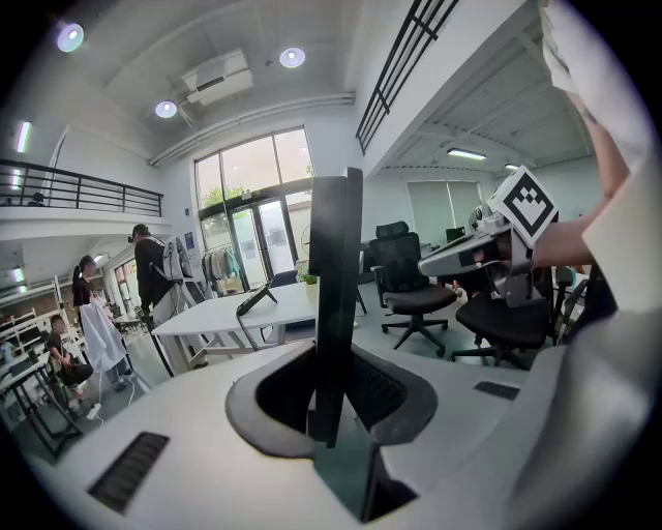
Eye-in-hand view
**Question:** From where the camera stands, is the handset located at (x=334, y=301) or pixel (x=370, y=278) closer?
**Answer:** The handset located at (x=334, y=301).

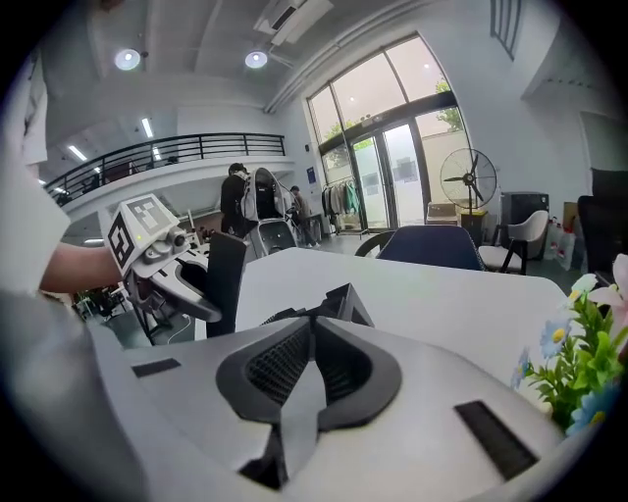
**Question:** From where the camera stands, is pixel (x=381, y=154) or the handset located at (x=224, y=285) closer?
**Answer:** The handset located at (x=224, y=285).

